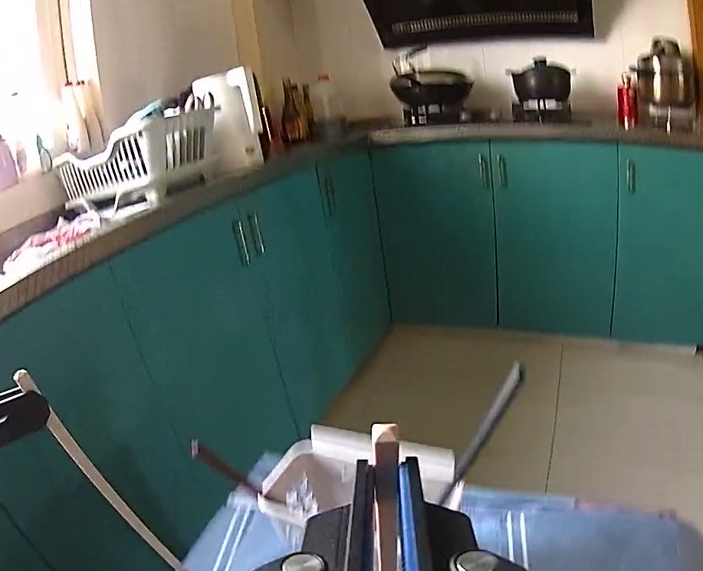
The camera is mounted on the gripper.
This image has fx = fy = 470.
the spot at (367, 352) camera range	1.7 m
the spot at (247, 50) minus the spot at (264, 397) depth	0.6 m
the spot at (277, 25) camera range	1.9 m
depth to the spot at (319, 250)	1.4 m
